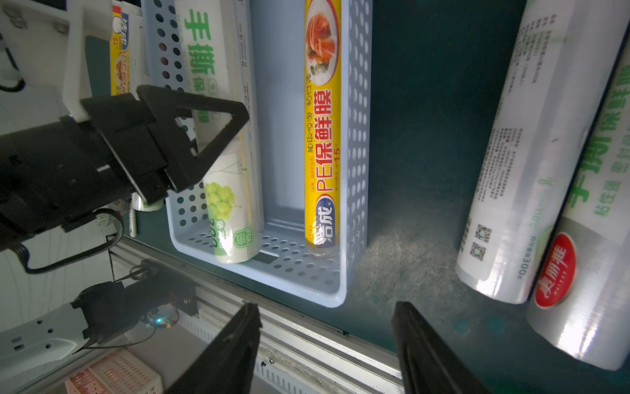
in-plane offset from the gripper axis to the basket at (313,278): left by 0.6 cm, then down by 6.8 cm
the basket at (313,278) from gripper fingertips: 11.1 cm
